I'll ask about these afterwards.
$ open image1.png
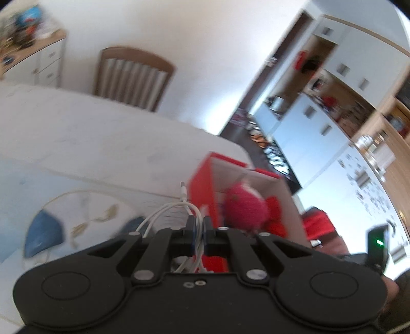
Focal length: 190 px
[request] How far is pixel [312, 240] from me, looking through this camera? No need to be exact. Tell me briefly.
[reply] Roughly 613mm.
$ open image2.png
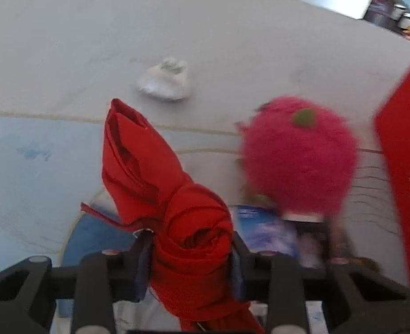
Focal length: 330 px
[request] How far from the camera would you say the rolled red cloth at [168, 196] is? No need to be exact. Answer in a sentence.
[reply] I'd estimate 129mm.
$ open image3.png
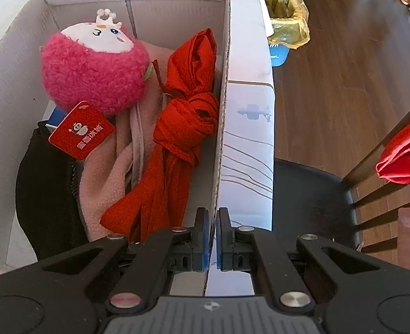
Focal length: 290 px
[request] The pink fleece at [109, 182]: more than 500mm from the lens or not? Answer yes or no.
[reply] No
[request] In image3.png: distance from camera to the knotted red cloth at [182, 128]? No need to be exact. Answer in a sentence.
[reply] That's 203mm.
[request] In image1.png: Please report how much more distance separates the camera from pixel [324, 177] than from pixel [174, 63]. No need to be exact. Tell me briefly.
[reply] Roughly 700mm farther from the camera.
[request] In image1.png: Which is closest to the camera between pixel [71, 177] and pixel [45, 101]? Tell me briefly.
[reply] Should be pixel [71, 177].
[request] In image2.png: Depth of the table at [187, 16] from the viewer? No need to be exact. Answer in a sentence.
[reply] That's 401mm.
